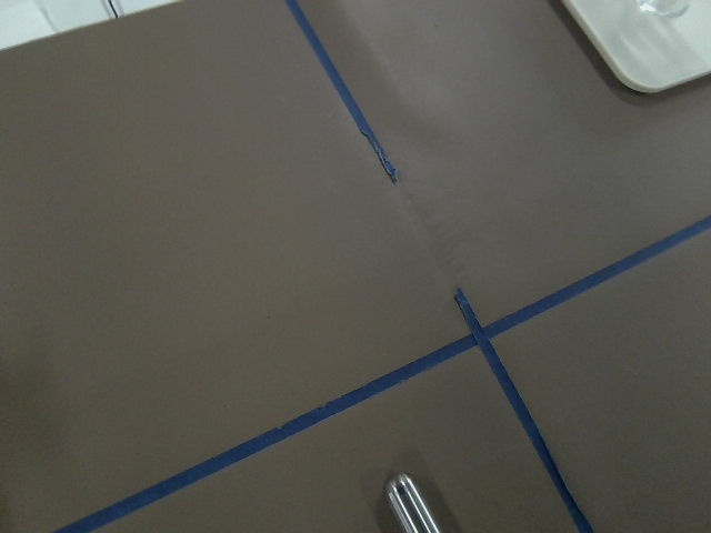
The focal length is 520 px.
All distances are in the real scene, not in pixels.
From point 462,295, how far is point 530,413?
10.2 centimetres

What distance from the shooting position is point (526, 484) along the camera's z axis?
371 millimetres

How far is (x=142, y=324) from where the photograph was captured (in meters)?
0.379

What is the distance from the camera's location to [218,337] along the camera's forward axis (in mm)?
383

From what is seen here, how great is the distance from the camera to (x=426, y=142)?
1.494 feet

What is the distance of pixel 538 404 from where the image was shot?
1.282 ft

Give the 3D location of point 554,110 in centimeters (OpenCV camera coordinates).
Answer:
(18.6, -14.9, 48.2)

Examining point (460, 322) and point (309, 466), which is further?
point (460, 322)

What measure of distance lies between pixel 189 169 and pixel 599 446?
0.385 metres

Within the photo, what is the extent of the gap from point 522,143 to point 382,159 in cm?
13.1

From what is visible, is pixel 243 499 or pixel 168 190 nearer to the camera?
pixel 243 499

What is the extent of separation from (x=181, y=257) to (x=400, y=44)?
0.283 m

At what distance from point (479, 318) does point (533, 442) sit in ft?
0.326

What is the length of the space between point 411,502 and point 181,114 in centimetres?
35.6

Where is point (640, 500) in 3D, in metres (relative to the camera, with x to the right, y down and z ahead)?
(0.207, 0.168, 0.375)

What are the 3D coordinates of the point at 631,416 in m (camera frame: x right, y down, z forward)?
(0.211, 0.113, 0.395)

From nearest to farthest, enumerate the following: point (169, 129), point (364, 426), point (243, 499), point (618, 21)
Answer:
point (243, 499), point (364, 426), point (169, 129), point (618, 21)

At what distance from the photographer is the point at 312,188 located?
1.407 feet

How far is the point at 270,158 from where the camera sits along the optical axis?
0.433 metres

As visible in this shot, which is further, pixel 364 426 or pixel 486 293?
pixel 486 293

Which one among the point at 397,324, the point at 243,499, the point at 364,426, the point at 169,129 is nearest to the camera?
the point at 243,499

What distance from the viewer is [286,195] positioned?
0.424m

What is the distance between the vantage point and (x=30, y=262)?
0.385m
